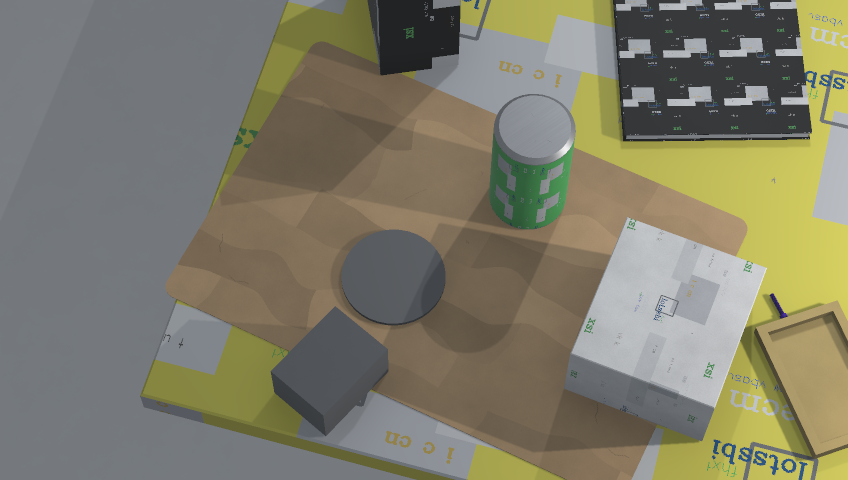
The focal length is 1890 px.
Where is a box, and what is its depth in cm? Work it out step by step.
Pixel: (663, 328)
Edges: (630, 413), (694, 242)
Apparent span = √((694 − 630)² + (413 − 242)²) = 183 px
True span ≈ 14.8 cm
Distance = focal length × true span / apparent span = 1890 × 14.8 / 183 = 152.9 cm
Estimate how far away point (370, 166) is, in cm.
164.3
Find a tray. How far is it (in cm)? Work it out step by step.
Pixel: (812, 373)
Edges: (796, 314), (842, 448)
Apparent span = √((842 − 796)² + (448 − 314)²) = 142 px
True span ≈ 12.0 cm
Distance = focal length × true span / apparent span = 1890 × 12.0 / 142 = 159.7 cm
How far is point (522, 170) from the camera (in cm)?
152.1
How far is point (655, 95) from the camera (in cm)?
166.4
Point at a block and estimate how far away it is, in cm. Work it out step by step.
Pixel: (330, 370)
Edges: (293, 408), (367, 332)
Apparent span = √((367 − 293)² + (408 − 332)²) = 106 px
True span ≈ 8.5 cm
Distance = focal length × true span / apparent span = 1890 × 8.5 / 106 = 151.6 cm
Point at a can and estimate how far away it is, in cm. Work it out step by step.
Pixel: (531, 161)
Edges: (492, 156), (570, 167)
Apparent span = √((570 − 492)² + (167 − 156)²) = 79 px
True span ≈ 6.4 cm
Distance = focal length × true span / apparent span = 1890 × 6.4 / 79 = 153.1 cm
